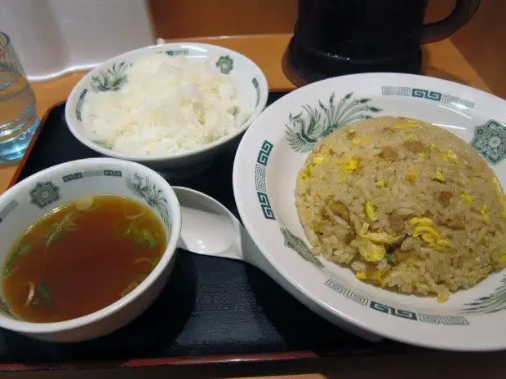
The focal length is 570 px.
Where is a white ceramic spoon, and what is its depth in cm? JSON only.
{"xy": [233, 244], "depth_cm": 34.7}
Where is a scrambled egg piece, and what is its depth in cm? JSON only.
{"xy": [428, 233], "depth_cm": 30.9}
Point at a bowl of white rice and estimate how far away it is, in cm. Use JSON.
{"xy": [166, 104], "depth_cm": 40.0}
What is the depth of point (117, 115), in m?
0.41
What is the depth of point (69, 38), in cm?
50.6
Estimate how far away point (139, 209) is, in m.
0.33
